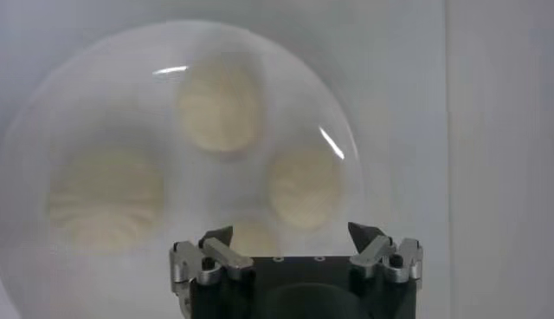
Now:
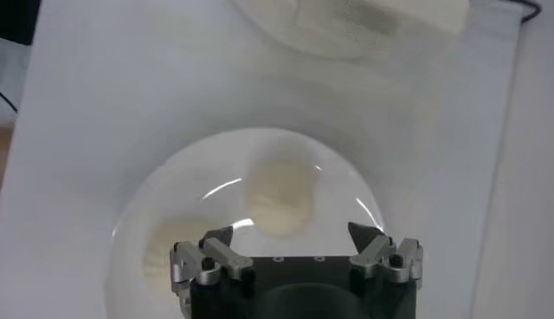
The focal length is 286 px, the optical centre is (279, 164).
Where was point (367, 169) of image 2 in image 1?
[318, 75]
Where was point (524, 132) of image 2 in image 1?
[465, 18]
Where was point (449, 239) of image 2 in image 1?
[417, 142]
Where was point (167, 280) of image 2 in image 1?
[100, 240]
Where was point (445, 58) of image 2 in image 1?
out of view
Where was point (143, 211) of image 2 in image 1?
[43, 155]
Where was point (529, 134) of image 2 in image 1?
[470, 19]
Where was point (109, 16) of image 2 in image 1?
out of view
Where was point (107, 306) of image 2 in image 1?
[17, 292]
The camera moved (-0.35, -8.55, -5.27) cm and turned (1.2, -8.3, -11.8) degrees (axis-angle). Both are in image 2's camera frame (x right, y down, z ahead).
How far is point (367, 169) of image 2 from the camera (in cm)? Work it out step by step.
Match in image 1: (318, 75)
Lens distortion: small
Without the rotation = (318, 75) rotated by (-1.2, 8.3, 11.8) degrees = (378, 93)
Shift in y = 93 − 169 = -76 px
Pixels from centre = 93 − 164 = -71 px
Depth = (focal length × move down − pixels from centre × move ahead) / shift = (286 × (-8.55) − (-71) × (-5.27)) / (-76) = (-2445.3 − 374.17) / (-76) = -2819.47 / (-76) = 37.1 cm
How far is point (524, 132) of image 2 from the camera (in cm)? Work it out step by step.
Match in image 1: (465, 18)
Lens distortion: small
Without the rotation = (465, 18) rotated by (-1.2, 8.3, 11.8) degrees = (558, 58)
Shift in y = 58 − 132 = -74 px
Pixels from centre = 58 − 164 = -106 px
Depth = (focal length × move down − pixels from centre × move ahead) / shift = (286 × (-8.55) − (-106) × (-5.27)) / (-74) = (-2445.3 − 558.62) / (-74) = -3003.92 / (-74) = 40.6 cm
